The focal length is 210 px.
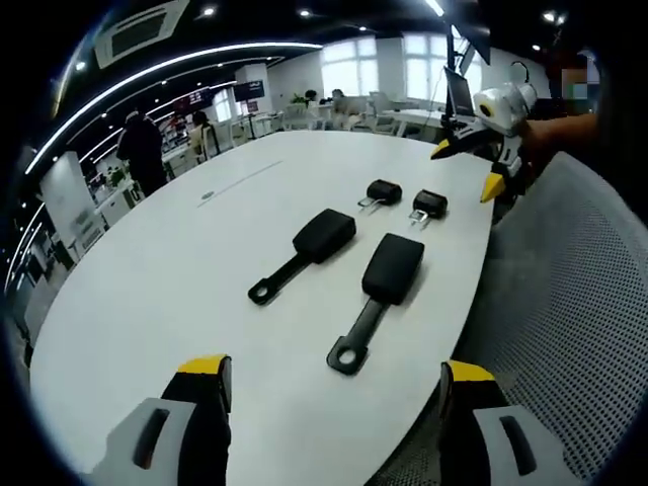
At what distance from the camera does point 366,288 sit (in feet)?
0.693

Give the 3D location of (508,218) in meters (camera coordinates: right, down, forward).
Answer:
(0.275, -0.062, 0.254)

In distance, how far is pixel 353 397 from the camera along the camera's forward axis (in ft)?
0.497

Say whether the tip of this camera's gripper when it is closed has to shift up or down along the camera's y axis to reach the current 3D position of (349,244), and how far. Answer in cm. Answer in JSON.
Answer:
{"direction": "up", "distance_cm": 7.6}

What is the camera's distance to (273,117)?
2.865m

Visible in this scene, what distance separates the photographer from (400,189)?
35.0cm

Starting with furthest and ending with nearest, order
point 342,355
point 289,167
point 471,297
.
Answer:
point 289,167
point 471,297
point 342,355

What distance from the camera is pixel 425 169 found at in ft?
1.477

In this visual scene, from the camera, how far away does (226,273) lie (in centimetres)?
26.5

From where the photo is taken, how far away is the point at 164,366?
0.169 m

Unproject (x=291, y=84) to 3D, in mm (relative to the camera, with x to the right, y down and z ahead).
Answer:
(-970, -3873, 3608)

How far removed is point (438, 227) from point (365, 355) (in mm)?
219

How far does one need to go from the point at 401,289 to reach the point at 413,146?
1.948ft

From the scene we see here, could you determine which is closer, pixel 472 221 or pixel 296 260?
pixel 296 260

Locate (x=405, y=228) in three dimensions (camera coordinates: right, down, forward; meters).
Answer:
(0.102, -0.042, 0.297)

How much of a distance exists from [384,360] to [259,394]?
0.380 feet

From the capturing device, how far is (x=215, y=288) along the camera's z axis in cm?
24.9

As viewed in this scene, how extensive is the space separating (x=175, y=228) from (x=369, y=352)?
1.486ft

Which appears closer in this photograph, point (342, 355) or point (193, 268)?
point (342, 355)

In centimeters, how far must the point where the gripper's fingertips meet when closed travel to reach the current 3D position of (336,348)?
6.9

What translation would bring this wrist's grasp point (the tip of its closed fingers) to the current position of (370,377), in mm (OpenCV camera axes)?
(27, 44, 47)

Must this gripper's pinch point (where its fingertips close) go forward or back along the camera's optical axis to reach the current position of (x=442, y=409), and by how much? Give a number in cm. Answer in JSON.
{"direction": "back", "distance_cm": 4.3}

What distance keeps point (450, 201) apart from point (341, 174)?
234 millimetres

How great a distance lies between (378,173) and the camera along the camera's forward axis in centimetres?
44.0

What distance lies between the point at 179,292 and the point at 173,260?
0.088 m

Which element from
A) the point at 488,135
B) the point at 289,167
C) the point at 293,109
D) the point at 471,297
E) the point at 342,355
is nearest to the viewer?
the point at 342,355

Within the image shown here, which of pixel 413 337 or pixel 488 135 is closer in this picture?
pixel 413 337
